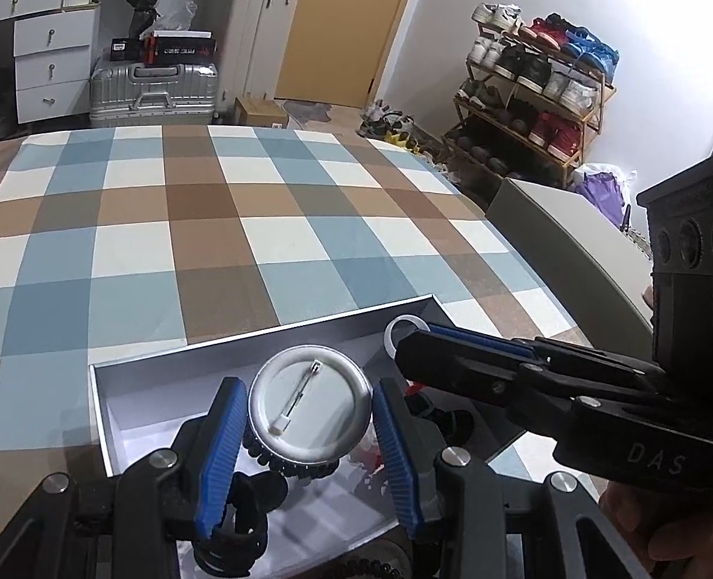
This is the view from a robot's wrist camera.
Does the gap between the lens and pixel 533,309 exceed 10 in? Yes
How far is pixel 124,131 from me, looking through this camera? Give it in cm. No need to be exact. ~38 cm
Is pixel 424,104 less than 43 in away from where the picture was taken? No
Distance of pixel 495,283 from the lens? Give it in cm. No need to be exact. ~38 cm
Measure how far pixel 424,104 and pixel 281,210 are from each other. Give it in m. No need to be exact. ~2.07 m
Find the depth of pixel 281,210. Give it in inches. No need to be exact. ~14 in
